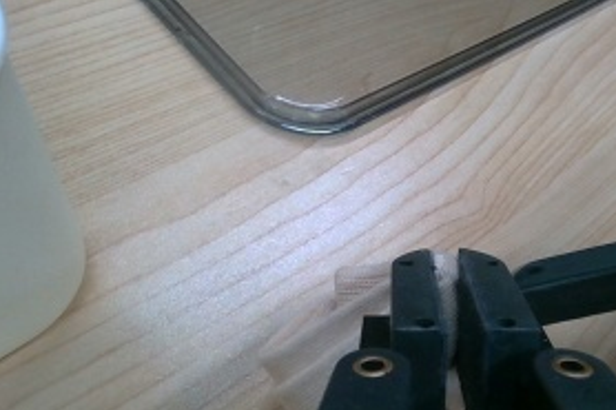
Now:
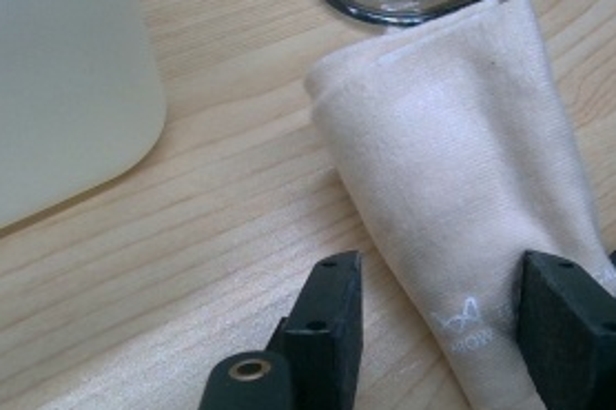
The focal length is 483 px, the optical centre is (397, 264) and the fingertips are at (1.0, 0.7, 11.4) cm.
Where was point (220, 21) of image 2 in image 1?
[130, 130]
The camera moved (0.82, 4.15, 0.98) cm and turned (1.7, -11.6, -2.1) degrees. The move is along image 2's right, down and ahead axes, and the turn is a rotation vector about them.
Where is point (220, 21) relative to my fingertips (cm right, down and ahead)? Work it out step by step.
In image 1: (130, 130)
Lens distortion: small
Without the rotation = (130, 130) rotated by (-1.7, 11.6, 2.1) degrees = (252, 149)
Parallax in y = 149 - 21 = 128 px
Pixels from centre = 149 - 264 = -115 px
Depth = (focal length * move down - pixels from centre * move ahead) / parallax = (483 * 4.15 - (-115) * 0.98) / 128 = (2004.45 - (-112.7)) / 128 = 2117.15 / 128 = 16.5 cm
Right of the camera = (x - centre x) * depth / focal length = (220 - 397) * 16.5 / 483 = -6.0 cm
Down from the camera = (y - centre y) * depth / focal length = (21 - 264) * 16.5 / 483 = -8.3 cm
Offset = (right, down, depth) - fingertips = (-6.0, -8.3, 16.5) - (1.0, 0.7, 11.4) = (-7.0, -9.0, 5.1) cm
Would closing now pinch that exact spot? no
